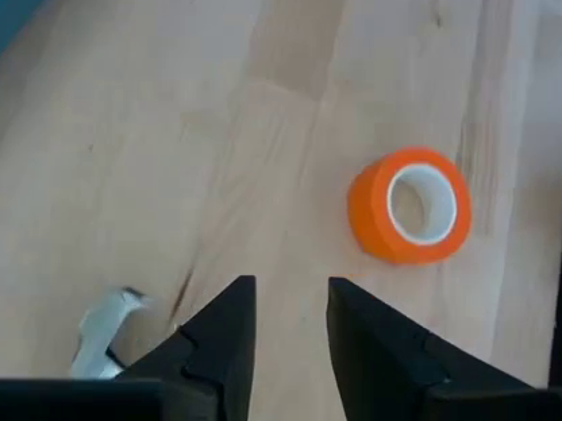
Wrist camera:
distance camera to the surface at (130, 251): 0.201 m.
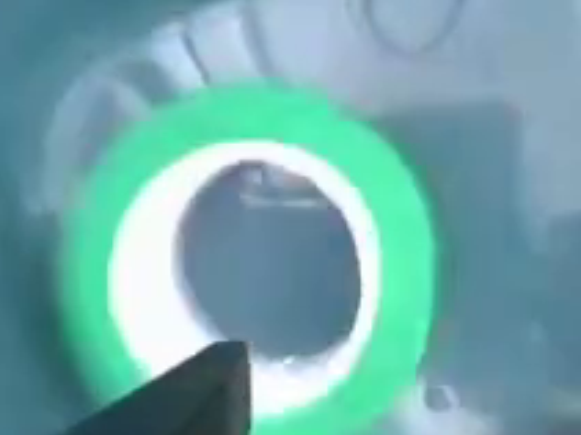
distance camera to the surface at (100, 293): 0.152 m.
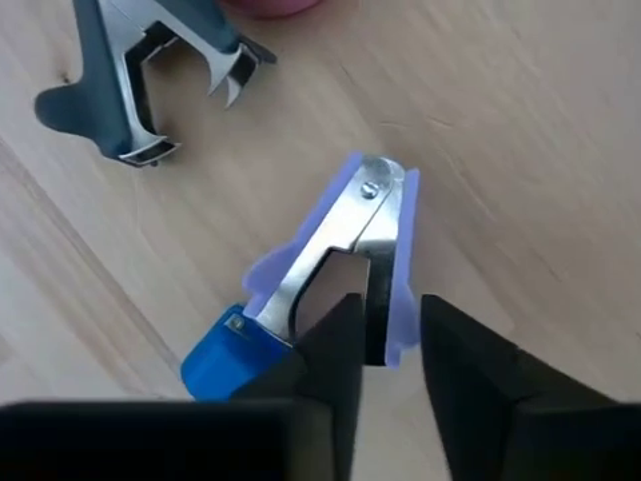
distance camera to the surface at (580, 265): 0.119 m.
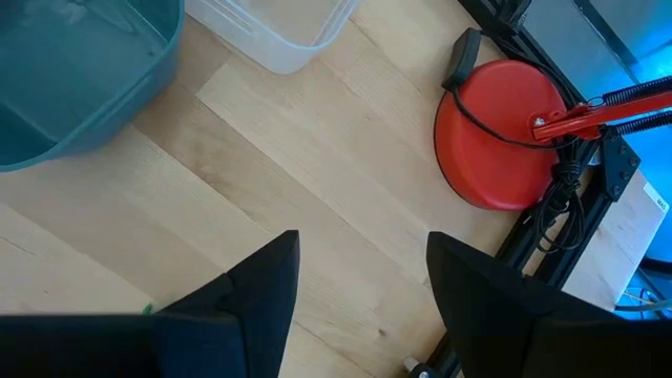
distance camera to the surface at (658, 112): 0.246 m.
